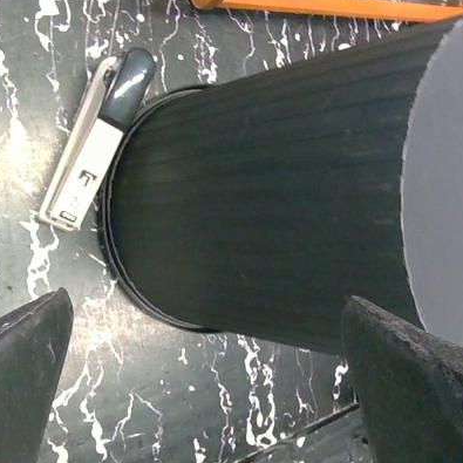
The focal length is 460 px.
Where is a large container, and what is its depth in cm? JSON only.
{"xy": [401, 171], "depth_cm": 17.9}
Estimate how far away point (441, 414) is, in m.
0.082
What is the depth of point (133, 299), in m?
0.407
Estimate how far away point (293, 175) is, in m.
0.226
